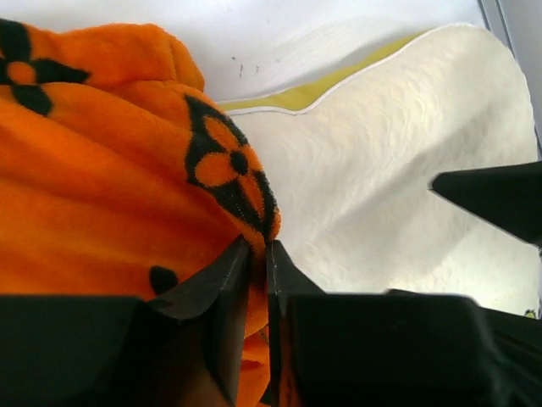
Q: Between the pillowcase at (102,196) and the pillow at (398,170), which lies closer to the gripper fingers?
A: the pillowcase
